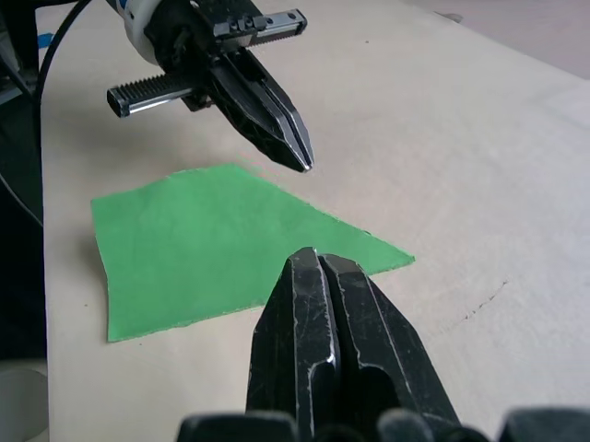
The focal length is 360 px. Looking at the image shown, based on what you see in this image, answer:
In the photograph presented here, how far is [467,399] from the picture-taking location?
0.450 ft

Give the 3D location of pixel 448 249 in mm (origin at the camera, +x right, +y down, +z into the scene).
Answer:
(79, 16, 185)

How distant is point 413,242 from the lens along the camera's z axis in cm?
18.9

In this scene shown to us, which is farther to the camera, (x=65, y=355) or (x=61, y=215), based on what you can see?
(x=61, y=215)

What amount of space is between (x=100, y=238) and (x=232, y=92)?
107 mm

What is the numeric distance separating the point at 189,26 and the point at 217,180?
84 millimetres

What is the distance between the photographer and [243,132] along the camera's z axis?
18.8 centimetres

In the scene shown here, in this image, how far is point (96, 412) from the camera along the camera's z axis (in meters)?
0.14

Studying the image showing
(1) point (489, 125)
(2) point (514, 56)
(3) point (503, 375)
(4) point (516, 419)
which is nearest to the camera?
(4) point (516, 419)

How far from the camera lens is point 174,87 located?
19.2 centimetres

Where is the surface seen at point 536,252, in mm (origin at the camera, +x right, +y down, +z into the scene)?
(121, 17, 179)

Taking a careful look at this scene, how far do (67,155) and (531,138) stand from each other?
1.042 feet

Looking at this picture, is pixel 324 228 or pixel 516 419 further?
pixel 324 228

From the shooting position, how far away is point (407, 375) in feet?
0.19

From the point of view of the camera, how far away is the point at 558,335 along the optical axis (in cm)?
15.1

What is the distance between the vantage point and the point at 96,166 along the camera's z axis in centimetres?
24.2

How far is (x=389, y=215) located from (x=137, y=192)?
14.7cm

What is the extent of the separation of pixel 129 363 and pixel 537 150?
0.860 ft

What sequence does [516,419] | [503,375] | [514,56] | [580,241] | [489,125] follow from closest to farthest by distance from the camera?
[516,419], [503,375], [580,241], [489,125], [514,56]

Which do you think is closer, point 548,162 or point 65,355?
point 65,355

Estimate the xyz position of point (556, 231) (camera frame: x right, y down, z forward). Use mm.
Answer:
(137, 7, 186)

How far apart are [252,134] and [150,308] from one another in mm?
99

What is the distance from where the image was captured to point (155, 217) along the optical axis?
20.1cm
